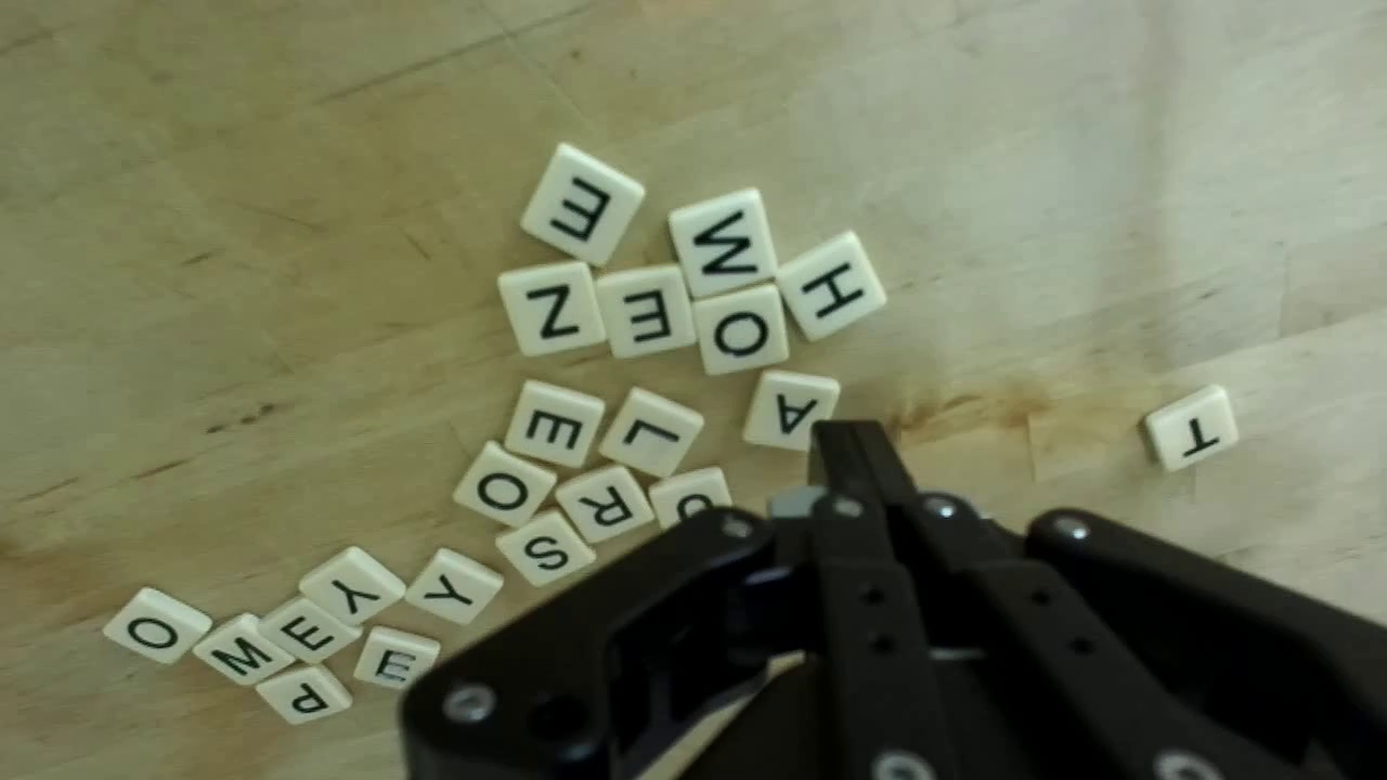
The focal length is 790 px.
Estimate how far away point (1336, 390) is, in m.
0.198
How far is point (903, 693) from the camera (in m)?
0.078
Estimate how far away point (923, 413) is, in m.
0.191
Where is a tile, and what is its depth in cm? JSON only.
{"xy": [790, 411], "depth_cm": 18.5}
